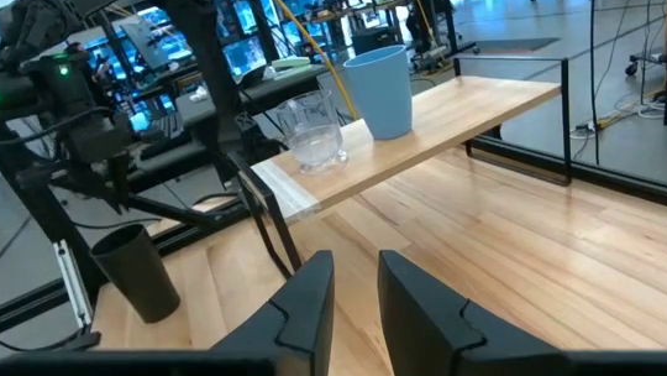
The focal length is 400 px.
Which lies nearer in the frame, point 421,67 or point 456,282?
point 456,282

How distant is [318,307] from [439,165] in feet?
2.328

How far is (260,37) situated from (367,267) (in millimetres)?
1207

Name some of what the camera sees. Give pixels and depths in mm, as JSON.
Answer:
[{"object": "larger black round cup", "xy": [134, 269], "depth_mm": 543}]

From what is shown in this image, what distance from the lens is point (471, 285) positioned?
462 mm

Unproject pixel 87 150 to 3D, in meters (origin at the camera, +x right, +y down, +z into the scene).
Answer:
(-0.300, -0.046, 0.478)

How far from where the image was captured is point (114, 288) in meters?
0.690

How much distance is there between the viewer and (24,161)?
0.590 metres

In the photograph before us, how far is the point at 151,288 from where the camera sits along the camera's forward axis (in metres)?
0.559

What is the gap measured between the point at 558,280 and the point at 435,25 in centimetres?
434.6

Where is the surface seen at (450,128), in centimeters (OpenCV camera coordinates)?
(14.5, -7.4, 50.2)

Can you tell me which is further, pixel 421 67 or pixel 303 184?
pixel 421 67

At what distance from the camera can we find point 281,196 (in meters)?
0.469

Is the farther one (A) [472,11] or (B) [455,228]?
(A) [472,11]

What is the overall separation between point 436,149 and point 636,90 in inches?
107.10

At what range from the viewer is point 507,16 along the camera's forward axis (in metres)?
4.600

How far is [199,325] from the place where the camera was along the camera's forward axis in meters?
0.535

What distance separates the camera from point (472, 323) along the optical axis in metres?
0.066
